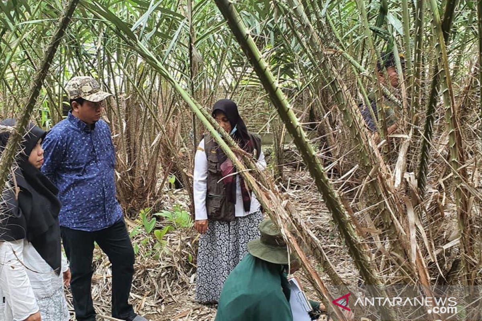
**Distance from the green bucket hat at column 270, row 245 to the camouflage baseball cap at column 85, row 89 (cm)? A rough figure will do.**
183

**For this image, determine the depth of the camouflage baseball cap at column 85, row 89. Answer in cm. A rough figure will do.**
469

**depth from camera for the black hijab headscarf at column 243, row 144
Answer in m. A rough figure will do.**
5.00

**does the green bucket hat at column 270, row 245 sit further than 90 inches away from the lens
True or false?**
true

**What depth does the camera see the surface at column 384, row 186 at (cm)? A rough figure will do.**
304

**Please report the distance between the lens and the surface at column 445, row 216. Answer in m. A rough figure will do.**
3.22

